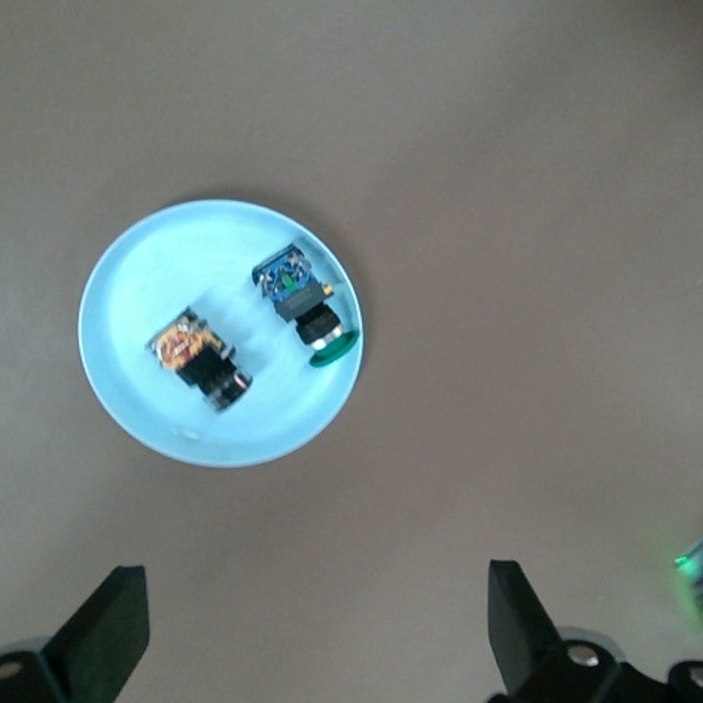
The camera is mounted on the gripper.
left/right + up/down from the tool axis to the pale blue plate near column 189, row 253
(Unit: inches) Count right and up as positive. (-3.9, 4.3)
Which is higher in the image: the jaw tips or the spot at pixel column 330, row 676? the jaw tips
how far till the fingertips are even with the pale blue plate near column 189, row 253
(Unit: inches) 8.7
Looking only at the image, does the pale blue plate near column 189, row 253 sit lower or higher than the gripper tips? higher
